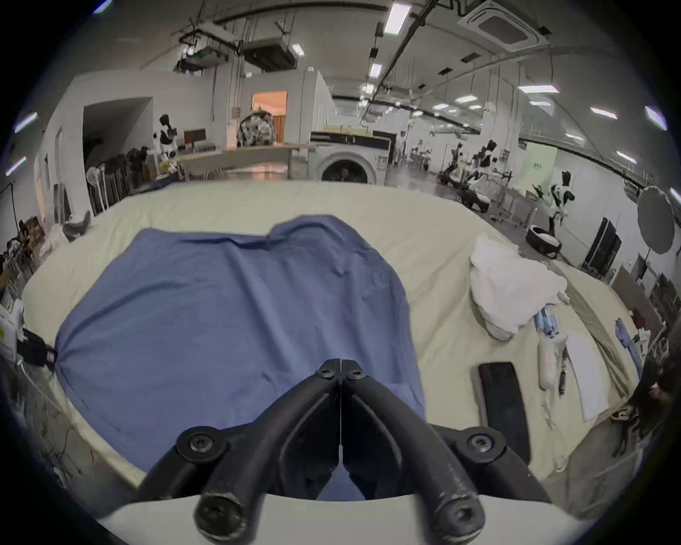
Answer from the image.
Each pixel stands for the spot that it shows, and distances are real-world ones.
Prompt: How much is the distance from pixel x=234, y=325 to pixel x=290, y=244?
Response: 19.0 cm

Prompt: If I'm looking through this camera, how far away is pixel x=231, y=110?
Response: 404.2 cm

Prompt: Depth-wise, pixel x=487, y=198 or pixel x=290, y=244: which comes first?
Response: Pixel x=290, y=244

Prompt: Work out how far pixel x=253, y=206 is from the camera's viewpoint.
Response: 56.7 cm

